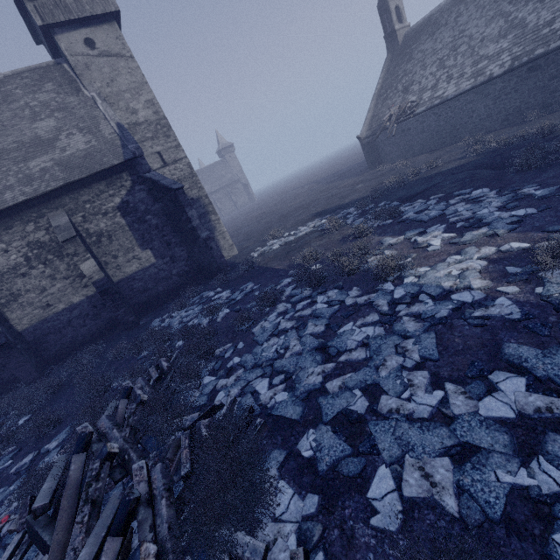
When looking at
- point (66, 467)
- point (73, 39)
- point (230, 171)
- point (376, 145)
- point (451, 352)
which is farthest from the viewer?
point (230, 171)

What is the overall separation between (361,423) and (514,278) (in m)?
3.71

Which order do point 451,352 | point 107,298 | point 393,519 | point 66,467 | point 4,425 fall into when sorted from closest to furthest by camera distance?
point 393,519, point 451,352, point 66,467, point 4,425, point 107,298

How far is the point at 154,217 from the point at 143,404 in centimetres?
1087

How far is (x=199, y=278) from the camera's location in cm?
1553

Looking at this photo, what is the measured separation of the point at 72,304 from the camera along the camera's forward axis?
13.2 meters

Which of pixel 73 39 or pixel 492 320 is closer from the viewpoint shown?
pixel 492 320

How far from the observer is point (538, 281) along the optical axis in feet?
14.8

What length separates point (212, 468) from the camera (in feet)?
12.2

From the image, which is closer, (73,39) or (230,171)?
(73,39)

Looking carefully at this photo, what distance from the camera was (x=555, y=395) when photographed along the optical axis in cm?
299

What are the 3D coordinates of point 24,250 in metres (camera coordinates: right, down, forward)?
(-11.10, -1.28, 12.19)

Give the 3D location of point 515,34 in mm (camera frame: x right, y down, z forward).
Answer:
(12975, -13505, 15406)

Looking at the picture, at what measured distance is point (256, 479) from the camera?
3.31 m

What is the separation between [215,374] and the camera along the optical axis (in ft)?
21.2

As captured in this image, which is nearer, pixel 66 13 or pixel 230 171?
pixel 66 13

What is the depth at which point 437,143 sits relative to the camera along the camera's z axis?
20453 millimetres

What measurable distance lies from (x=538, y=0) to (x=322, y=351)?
22662 millimetres

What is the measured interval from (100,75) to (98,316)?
12.3 metres

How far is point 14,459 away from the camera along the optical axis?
23.3 ft

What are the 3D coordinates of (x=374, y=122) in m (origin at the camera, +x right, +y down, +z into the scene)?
(8.27, -13.89, 24.62)

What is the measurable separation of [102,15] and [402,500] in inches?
850

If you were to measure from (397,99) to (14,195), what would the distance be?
2584 cm
